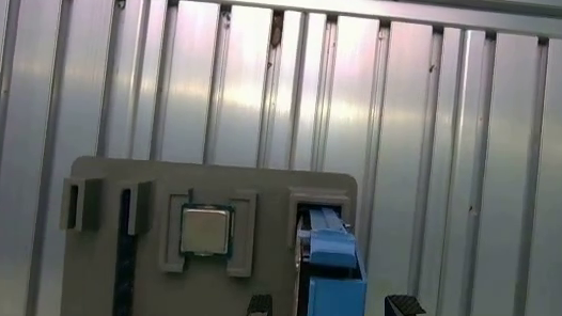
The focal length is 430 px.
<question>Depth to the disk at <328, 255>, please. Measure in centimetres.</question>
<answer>15.1 centimetres</answer>
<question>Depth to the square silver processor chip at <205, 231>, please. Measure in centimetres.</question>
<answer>29.1 centimetres</answer>
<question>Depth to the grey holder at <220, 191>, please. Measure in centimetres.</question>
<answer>30.3 centimetres</answer>
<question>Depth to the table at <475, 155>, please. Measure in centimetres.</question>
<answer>31.6 centimetres</answer>
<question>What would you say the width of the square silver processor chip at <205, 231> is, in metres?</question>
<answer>0.034 metres</answer>
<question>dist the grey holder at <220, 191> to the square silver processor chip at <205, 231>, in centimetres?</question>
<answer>3.0 centimetres</answer>
